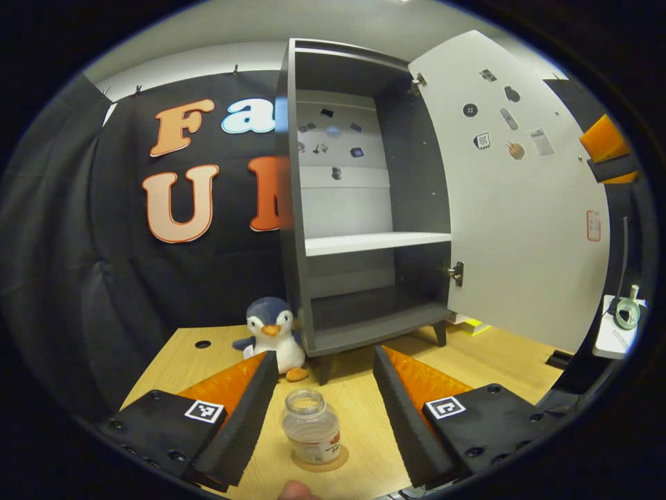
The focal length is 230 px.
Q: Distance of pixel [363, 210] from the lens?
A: About 66.9 centimetres from the camera.
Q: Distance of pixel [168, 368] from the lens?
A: About 39.2 centimetres from the camera.
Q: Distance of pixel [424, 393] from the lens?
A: About 8.0 centimetres from the camera.
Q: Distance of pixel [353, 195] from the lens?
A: About 65.7 centimetres from the camera.
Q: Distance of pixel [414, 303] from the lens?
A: About 52.9 centimetres from the camera.
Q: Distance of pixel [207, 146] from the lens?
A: About 65.1 centimetres from the camera.
